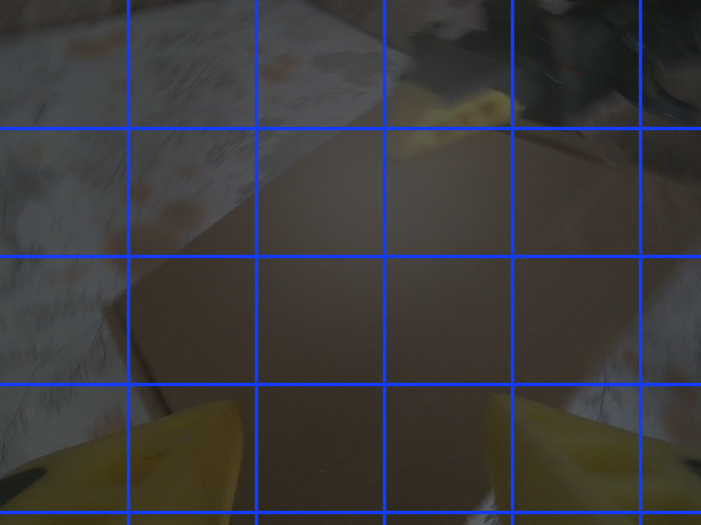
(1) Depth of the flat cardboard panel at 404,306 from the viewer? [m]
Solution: ~0.158 m.
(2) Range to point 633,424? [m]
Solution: ~0.293 m.
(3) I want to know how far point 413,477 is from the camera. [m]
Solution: ~0.122 m.
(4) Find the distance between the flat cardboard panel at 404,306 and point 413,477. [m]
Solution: ~0.058 m.
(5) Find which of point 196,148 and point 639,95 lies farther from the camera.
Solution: Point 196,148.
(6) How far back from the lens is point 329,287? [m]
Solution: ~0.175 m.
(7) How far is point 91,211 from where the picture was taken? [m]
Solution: ~0.290 m.
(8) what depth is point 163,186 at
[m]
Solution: ~0.323 m.
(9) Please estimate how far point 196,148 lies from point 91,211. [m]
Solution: ~0.105 m.
